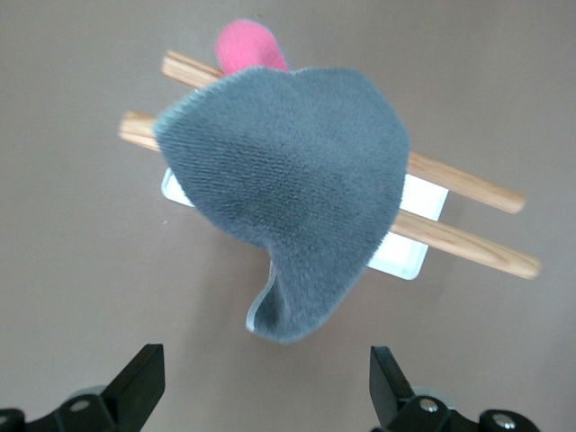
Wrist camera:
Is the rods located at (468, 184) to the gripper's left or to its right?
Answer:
right
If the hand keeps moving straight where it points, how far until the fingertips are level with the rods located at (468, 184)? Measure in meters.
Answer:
0.06 meters
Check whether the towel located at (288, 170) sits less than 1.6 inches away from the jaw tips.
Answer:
no
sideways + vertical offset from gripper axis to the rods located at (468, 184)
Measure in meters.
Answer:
right: 0.12 meters; up: 0.08 meters
